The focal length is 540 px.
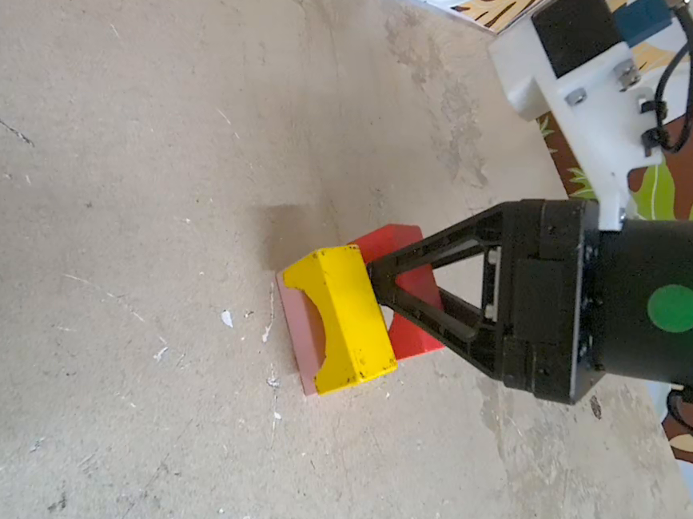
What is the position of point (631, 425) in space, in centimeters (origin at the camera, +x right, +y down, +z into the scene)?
(26.6, 14.6, 51.6)

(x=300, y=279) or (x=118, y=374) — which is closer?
(x=118, y=374)

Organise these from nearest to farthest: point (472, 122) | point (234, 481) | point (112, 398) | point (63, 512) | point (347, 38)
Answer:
1. point (63, 512)
2. point (112, 398)
3. point (234, 481)
4. point (347, 38)
5. point (472, 122)

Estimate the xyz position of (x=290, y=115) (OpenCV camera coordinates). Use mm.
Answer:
(-35, -82, 329)

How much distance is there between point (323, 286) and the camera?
239 millimetres

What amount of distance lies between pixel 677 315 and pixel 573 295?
1.29 inches

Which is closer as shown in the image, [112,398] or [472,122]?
[112,398]

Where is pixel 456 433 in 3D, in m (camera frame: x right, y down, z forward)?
(0.066, 0.101, 0.332)

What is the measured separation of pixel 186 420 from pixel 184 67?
6.71 inches

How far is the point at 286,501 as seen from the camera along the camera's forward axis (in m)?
0.235

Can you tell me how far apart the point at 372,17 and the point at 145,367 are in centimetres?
33.7

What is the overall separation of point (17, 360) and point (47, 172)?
73 millimetres

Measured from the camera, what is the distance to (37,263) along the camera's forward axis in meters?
0.196

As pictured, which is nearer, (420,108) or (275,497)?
(275,497)

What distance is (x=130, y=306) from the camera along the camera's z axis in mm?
215

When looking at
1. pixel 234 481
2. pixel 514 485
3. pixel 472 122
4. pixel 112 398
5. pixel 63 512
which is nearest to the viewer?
pixel 63 512

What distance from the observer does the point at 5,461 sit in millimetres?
168

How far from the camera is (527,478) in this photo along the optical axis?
0.370m

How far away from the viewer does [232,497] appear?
0.714ft

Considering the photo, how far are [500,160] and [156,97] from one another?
0.349m

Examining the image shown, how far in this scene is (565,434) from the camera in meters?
0.427

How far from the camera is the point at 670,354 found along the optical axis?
0.185m

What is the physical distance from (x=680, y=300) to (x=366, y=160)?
0.730 feet
